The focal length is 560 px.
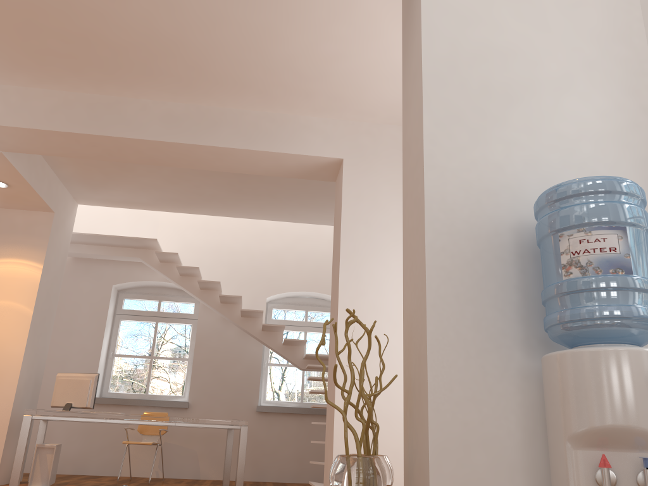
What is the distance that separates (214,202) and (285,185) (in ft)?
3.70

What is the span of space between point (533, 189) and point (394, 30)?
2.15 m

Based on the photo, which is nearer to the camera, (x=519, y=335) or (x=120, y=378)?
(x=519, y=335)

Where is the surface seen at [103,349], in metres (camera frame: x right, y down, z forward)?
(-3.20, 1.55, 8.15)

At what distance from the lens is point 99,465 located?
7568 millimetres

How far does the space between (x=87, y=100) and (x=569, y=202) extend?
434 cm

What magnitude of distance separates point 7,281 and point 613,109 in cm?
627

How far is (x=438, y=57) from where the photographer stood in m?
2.53

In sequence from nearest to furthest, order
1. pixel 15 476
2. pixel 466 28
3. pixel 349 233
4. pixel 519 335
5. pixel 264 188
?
pixel 519 335 < pixel 466 28 < pixel 349 233 < pixel 15 476 < pixel 264 188

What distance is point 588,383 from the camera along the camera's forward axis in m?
1.72

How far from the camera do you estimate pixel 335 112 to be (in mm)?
5086

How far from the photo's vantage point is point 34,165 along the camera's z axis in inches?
236

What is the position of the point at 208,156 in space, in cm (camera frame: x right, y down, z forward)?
(-106, -79, 514)

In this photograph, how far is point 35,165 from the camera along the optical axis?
6.02m

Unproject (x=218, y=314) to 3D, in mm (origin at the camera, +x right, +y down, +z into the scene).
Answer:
(-1590, 1077, 8417)

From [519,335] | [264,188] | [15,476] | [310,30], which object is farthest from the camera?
[264,188]

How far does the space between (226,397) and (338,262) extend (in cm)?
413

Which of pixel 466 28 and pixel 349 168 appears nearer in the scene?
pixel 466 28

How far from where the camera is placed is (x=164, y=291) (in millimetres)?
8786

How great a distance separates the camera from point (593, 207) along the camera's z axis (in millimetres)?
1886

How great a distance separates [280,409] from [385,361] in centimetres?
393

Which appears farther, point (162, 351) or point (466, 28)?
point (162, 351)

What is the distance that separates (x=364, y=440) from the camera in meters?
2.21
